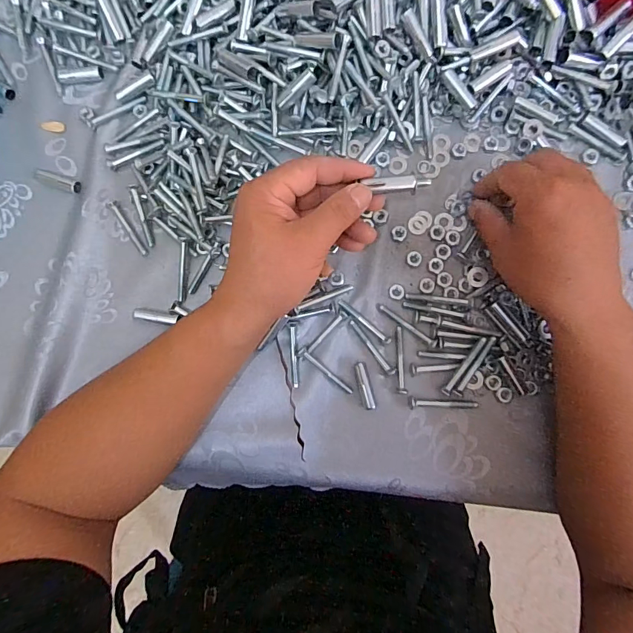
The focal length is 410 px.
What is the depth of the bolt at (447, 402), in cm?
34.1
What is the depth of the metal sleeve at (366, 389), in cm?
34.3
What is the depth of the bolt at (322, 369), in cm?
34.4
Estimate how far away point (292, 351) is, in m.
0.344
